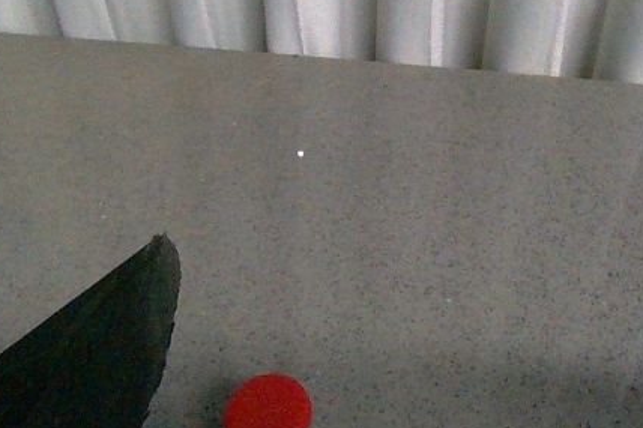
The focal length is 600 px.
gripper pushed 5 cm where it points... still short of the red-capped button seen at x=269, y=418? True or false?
true
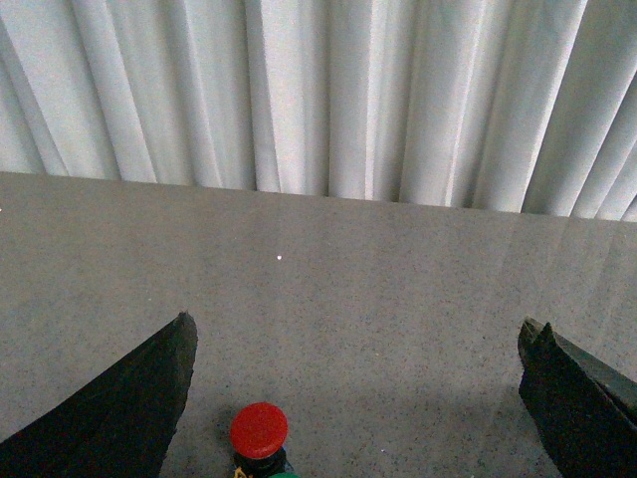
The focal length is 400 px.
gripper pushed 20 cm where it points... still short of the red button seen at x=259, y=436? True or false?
false
